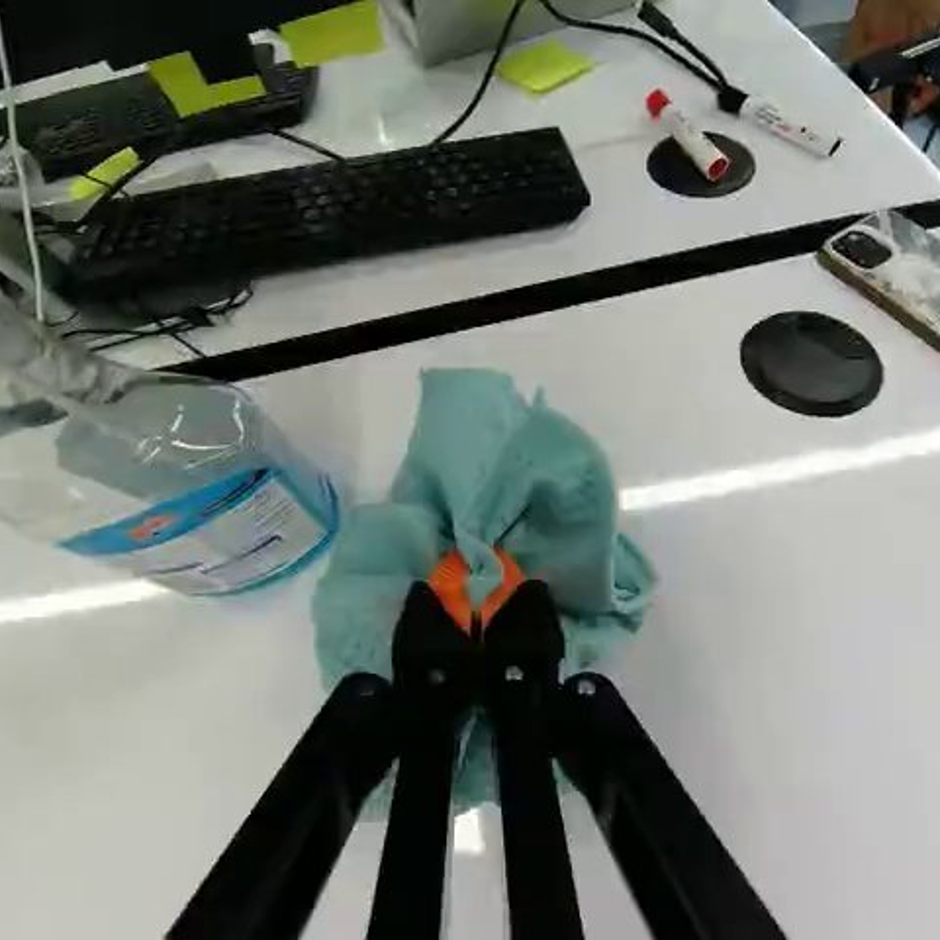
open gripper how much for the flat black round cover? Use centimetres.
About 9.3cm
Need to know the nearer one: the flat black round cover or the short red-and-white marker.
The flat black round cover
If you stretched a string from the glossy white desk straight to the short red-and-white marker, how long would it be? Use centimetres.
About 44.1cm
